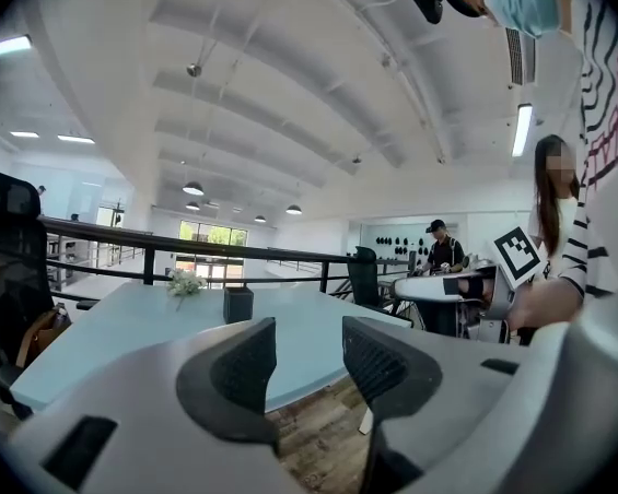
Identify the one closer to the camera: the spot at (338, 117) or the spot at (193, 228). spot at (338, 117)
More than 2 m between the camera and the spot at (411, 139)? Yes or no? Yes.
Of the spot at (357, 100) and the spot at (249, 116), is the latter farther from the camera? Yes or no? Yes.
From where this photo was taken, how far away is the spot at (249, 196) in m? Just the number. 6.49
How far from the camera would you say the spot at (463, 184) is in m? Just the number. 2.96
